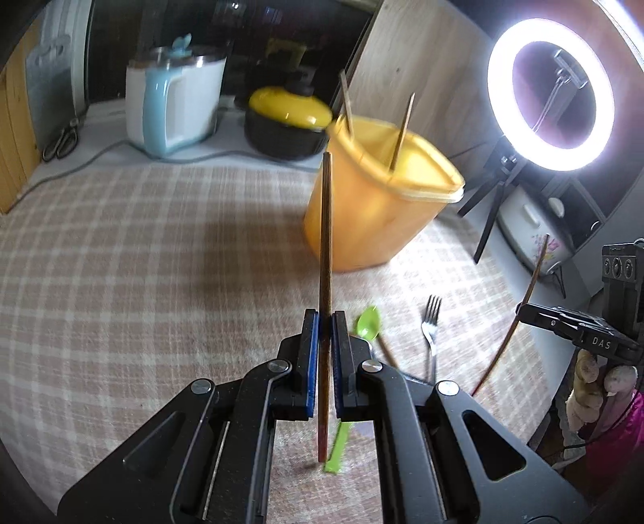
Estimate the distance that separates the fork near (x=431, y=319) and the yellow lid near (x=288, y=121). Looks like 337 mm.
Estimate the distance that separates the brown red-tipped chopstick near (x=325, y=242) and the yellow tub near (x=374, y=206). Looks like 94 mm.
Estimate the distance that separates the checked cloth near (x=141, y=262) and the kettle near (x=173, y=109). Looks like 217 mm.
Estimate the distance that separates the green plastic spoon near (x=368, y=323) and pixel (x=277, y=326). Looks like 95 mm.
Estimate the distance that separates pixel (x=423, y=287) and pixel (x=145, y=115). Looks like 438 mm.
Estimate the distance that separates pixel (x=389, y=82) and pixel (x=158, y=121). Looks like 432 mm.
